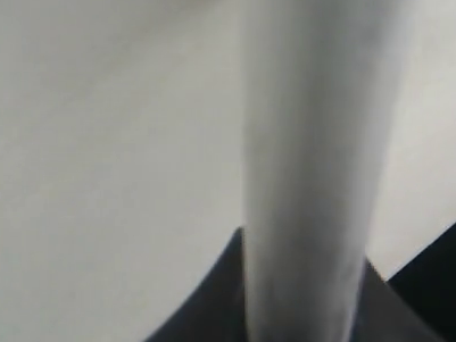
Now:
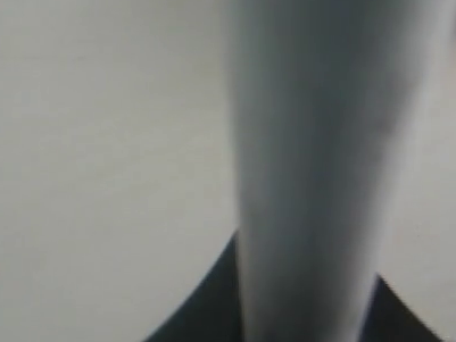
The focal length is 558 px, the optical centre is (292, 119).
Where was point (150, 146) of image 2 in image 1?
out of view
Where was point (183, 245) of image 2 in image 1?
[41, 276]
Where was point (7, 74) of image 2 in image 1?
out of view
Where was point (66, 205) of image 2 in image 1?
out of view
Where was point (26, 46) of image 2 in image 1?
out of view
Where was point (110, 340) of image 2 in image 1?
out of view
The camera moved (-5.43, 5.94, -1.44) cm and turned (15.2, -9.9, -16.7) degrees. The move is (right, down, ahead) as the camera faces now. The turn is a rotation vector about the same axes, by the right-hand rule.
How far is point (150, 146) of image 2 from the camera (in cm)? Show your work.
Same point in image 1: out of view, so can't triangulate
Depth by eye: about 33.2 cm
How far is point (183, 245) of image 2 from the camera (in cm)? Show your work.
Same point in image 1: (41, 276)
Lens distortion: small
Without the rotation = (41, 276) rotated by (-15.2, 9.9, 16.7) degrees = (75, 361)
Parallax in y = 361 - 245 = 116 px
Pixels from centre = 361 - 119 = 242 px
Depth = (focal length * move down - pixels from centre * move ahead) / parallax = (558 * 5.94 - 242 * (-1.44)) / 116 = (3314.52 - (-348.48)) / 116 = 3663 / 116 = 31.6 cm
